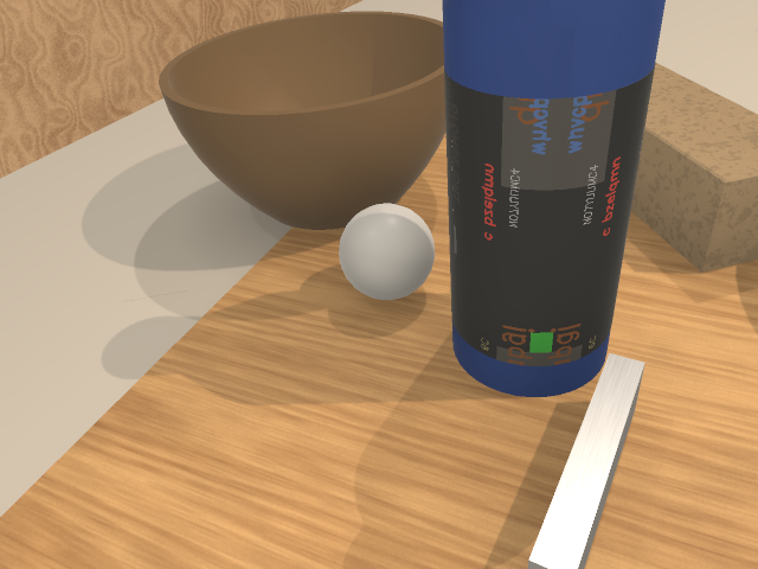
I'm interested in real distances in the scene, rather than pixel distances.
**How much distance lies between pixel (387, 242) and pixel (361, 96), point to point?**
Approximately 15.9 cm

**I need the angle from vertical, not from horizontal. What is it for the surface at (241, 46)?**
Approximately 4°

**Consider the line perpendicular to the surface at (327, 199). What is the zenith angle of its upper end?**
Approximately 60°

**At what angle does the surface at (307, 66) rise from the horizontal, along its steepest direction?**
Approximately 73°

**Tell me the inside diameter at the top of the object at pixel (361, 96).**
Approximately 13.7 cm

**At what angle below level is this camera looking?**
Approximately 37°

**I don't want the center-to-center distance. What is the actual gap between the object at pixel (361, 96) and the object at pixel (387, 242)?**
Approximately 1.7 cm

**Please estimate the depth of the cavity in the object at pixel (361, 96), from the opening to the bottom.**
Approximately 6.9 cm

